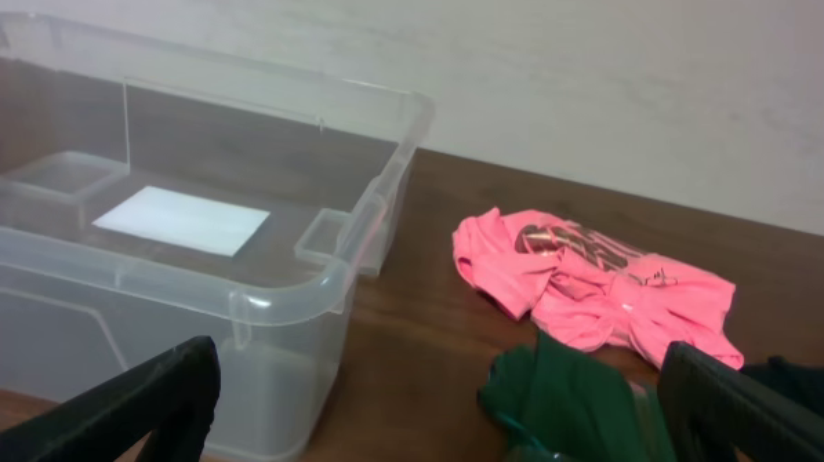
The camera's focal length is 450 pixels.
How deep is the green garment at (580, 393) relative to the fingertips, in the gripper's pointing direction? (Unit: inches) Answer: 4.2 inches.
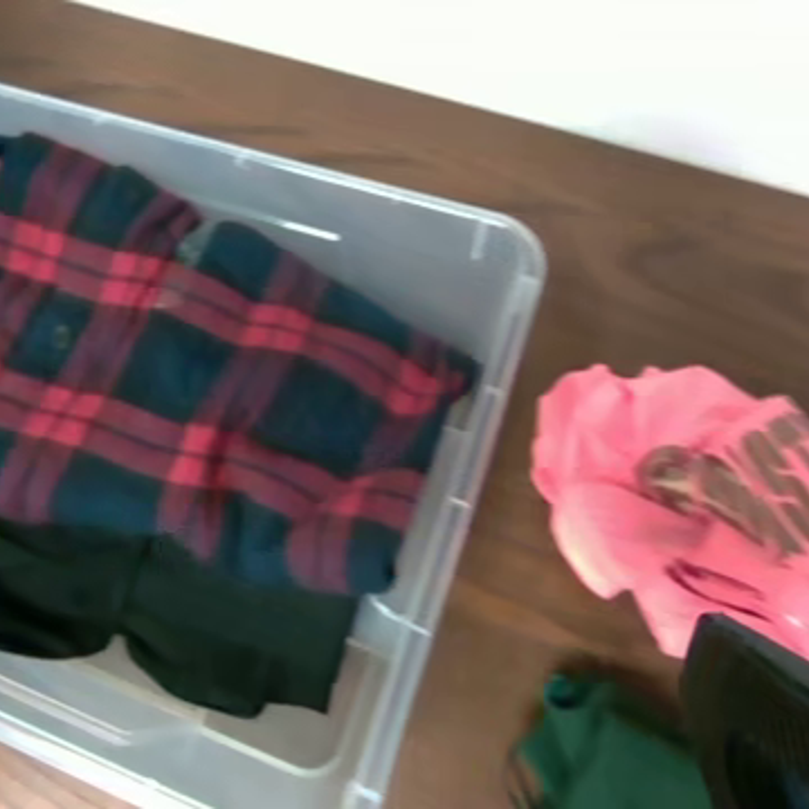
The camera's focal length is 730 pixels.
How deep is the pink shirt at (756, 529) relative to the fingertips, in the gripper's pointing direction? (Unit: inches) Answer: 8.7 inches.
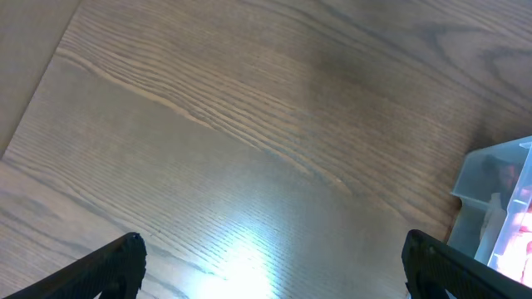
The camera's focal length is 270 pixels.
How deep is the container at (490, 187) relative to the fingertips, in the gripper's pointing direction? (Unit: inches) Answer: 6.8 inches.
